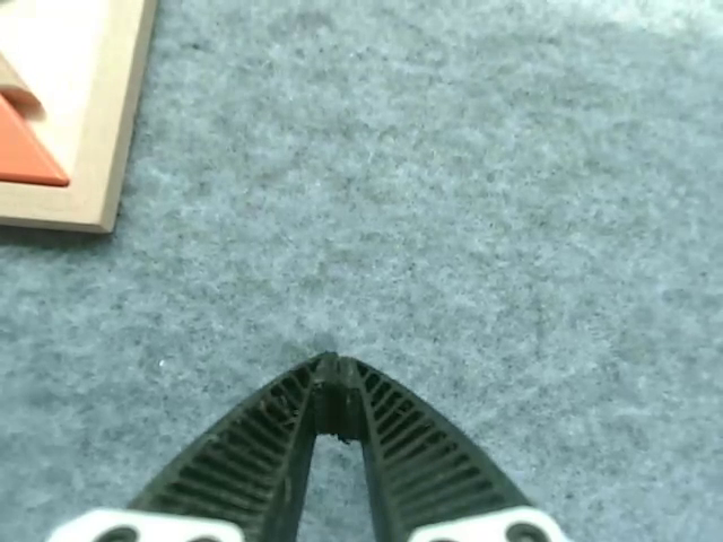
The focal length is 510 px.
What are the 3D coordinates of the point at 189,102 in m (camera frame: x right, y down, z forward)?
(-0.056, -0.052, 0.155)

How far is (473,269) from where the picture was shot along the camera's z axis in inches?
5.96

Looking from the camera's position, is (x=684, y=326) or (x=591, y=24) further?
(x=591, y=24)

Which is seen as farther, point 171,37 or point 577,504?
point 171,37

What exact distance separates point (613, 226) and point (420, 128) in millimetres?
67

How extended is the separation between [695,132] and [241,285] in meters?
0.153

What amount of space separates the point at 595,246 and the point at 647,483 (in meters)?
0.069

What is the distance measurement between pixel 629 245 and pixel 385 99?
8.8cm

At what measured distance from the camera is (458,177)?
157 millimetres

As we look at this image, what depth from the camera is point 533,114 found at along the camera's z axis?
164 millimetres

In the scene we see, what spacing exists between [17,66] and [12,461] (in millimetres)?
112

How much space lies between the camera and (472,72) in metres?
0.166

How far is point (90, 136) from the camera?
142mm

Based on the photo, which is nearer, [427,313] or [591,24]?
[427,313]

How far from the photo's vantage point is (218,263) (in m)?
0.145

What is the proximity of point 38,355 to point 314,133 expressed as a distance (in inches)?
3.86

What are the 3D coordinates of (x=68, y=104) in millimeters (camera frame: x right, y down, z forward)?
(-89, -49, 148)

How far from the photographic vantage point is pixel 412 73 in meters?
0.164

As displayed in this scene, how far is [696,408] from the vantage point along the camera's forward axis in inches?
5.82

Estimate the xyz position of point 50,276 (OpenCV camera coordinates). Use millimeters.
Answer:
(-89, 1, 141)

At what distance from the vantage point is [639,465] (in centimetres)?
14.3
